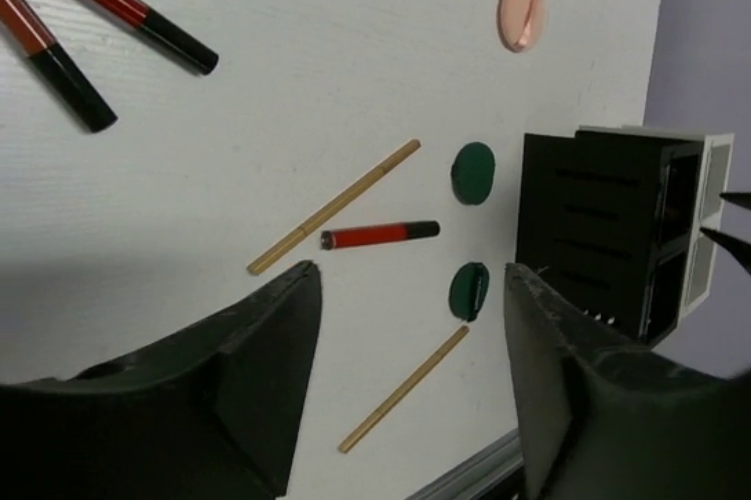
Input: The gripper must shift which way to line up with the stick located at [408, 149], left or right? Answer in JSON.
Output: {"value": "left"}
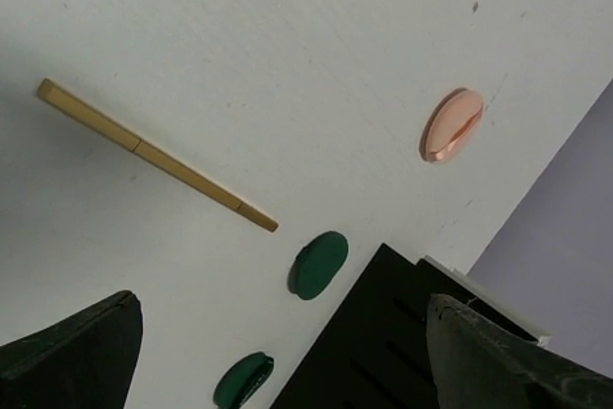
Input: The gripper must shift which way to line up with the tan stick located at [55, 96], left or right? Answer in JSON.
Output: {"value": "left"}
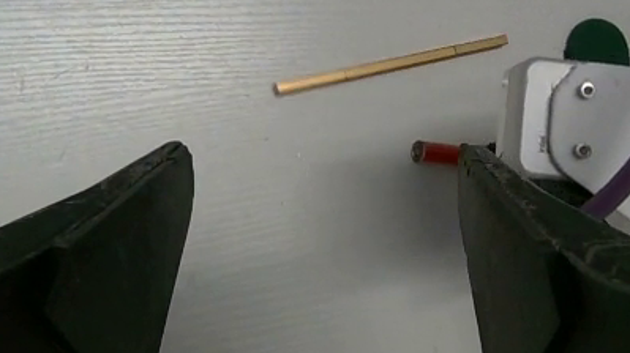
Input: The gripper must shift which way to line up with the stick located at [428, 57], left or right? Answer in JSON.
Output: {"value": "right"}
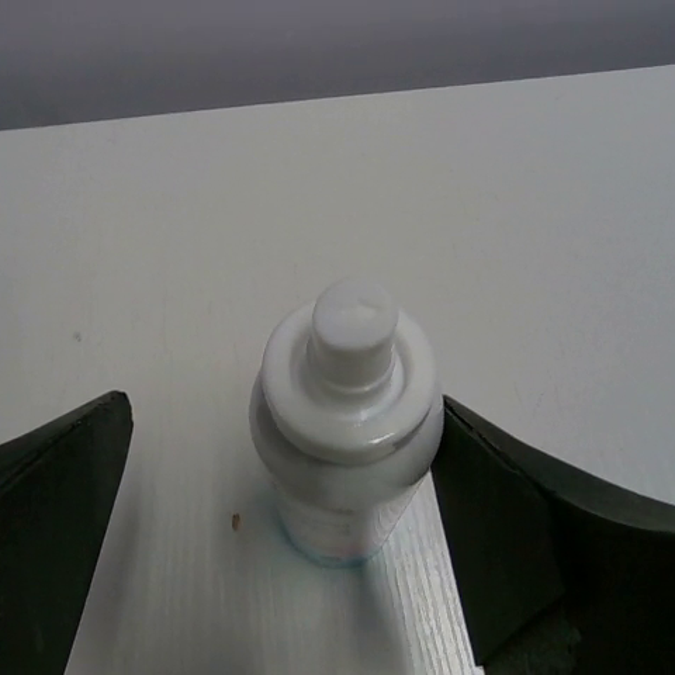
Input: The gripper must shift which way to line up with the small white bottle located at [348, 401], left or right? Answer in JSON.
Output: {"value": "right"}
